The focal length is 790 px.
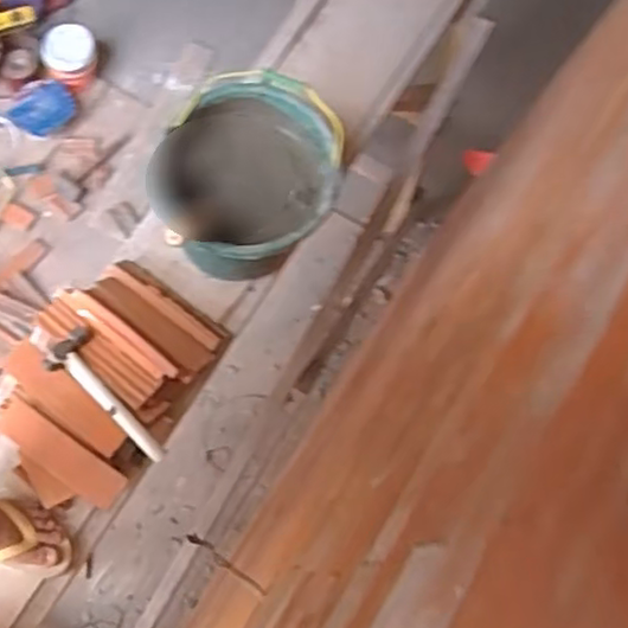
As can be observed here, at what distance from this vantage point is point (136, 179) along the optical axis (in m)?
2.545

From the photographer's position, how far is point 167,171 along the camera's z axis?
135.8 centimetres

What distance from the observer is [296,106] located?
4.368 feet

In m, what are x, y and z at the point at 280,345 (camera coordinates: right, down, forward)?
(-0.116, 0.097, 2.462)

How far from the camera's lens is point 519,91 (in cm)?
247.6

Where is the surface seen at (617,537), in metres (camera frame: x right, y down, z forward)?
(0.115, 0.088, 0.334)

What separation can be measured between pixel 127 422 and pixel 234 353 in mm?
1205

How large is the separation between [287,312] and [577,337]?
1.962m

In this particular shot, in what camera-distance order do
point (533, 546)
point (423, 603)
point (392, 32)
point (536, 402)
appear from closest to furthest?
point (533, 546) → point (423, 603) → point (536, 402) → point (392, 32)

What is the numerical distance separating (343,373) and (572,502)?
201.6 centimetres

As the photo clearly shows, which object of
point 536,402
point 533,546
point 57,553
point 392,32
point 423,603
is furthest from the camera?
point 392,32

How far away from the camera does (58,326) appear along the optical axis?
49.28 inches

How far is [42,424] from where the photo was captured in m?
1.218

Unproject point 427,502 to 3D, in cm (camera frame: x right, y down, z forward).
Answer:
(8.2, 14.4, 62.1)

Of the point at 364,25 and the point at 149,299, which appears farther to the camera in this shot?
the point at 364,25

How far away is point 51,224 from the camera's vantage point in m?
2.449

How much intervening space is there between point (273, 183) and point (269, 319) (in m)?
1.154

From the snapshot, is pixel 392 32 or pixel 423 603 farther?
pixel 392 32

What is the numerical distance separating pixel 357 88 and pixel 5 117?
4.632 feet

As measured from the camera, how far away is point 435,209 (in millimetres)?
2647

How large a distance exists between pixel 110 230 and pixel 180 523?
0.944 m

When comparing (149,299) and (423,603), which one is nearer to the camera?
(423,603)

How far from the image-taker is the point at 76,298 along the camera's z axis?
126.4 cm
